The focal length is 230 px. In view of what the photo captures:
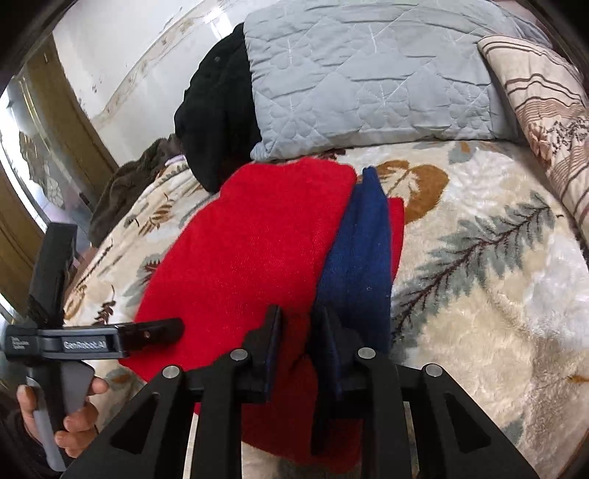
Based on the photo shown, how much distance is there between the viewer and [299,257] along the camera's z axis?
0.454ft

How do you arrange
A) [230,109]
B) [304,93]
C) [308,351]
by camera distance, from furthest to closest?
[230,109] > [304,93] > [308,351]

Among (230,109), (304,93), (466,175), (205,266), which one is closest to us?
(205,266)

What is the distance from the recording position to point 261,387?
6.5 cm

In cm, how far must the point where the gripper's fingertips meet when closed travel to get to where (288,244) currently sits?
4.7

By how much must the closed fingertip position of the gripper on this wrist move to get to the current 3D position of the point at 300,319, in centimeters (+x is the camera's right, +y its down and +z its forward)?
(0.0, -0.1, -1.3)

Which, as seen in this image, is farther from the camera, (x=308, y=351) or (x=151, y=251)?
(x=151, y=251)

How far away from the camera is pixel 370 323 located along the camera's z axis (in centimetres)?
11.8

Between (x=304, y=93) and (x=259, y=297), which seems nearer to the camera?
(x=259, y=297)

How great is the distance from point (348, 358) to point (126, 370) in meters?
0.257

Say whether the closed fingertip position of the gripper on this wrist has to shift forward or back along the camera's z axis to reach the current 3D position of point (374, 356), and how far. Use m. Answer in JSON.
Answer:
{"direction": "back", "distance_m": 0.056}

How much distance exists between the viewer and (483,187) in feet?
0.564

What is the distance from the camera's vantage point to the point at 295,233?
15.2cm

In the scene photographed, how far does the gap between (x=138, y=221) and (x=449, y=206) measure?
25.40 inches

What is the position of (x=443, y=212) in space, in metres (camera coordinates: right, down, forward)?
(0.133, -0.037, 0.178)

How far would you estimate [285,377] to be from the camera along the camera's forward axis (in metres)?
0.097

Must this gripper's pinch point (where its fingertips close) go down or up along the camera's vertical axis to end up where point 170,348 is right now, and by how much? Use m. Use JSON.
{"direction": "down", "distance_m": 0.037}

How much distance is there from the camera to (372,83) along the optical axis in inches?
9.59

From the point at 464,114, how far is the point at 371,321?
0.320m

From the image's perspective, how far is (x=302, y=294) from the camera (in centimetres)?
12.6

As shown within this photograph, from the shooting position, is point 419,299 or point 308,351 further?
point 419,299

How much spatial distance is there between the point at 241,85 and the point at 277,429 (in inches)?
19.04

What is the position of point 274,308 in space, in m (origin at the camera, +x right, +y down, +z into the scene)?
(-0.012, 0.028, 0.111)

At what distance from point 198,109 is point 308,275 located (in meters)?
0.429

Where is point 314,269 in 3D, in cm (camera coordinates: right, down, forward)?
(0.9, 1.0, 13.2)

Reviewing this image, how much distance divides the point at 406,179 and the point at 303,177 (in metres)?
0.121

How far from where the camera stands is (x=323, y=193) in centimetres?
17.2
